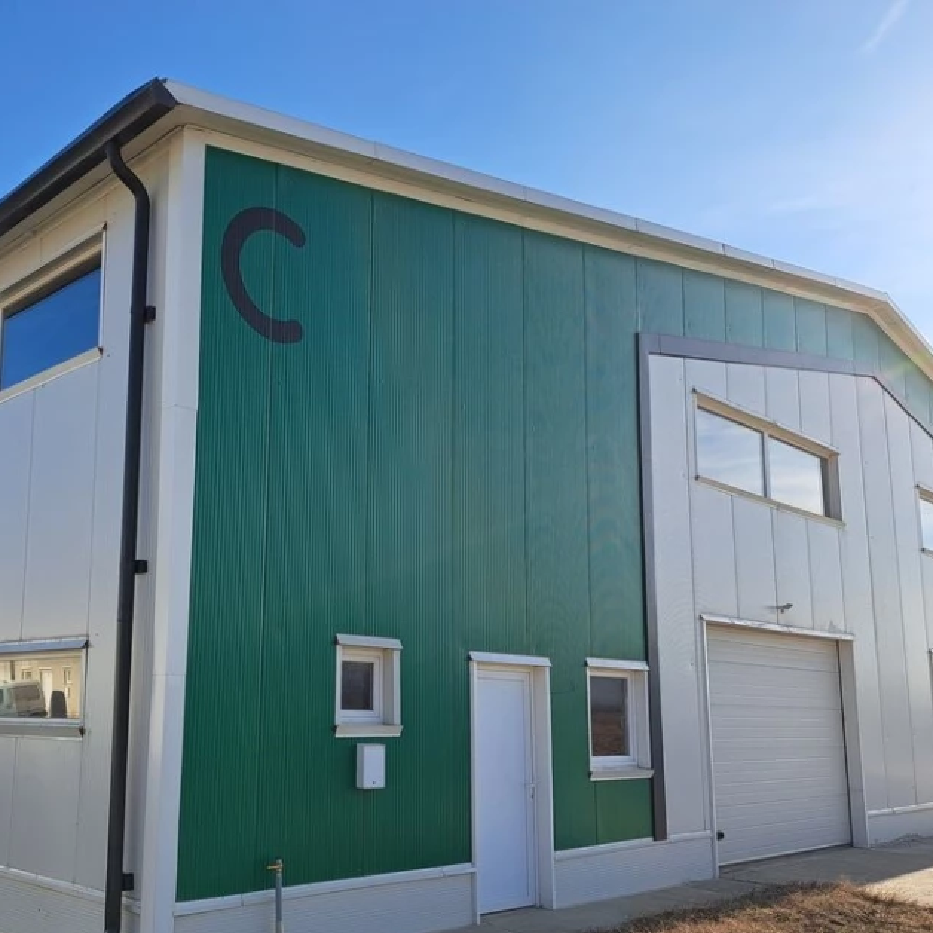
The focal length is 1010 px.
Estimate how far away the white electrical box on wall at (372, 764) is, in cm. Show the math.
Opposite edges: (370, 742), (370, 790)
Physical span: about 36.2 cm
Span in pixels = 790 - 742 = 48 px
Depth = focal length * physical span / span in pixels = 1010 * 36.2 / 48 = 761.7 cm
